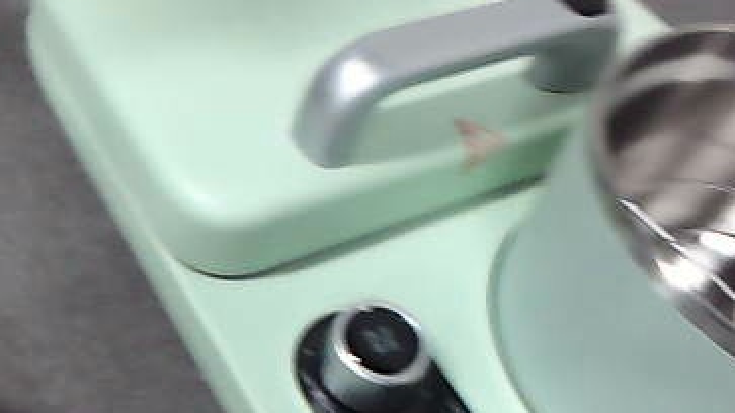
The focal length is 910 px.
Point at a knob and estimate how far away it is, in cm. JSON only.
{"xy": [373, 353], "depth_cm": 29.1}
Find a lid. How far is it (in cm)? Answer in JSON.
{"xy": [185, 23], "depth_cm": 34.9}
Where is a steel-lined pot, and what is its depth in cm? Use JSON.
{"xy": [693, 333], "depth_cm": 24.7}
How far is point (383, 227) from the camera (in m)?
0.345
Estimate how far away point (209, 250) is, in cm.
31.1
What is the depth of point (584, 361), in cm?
28.5
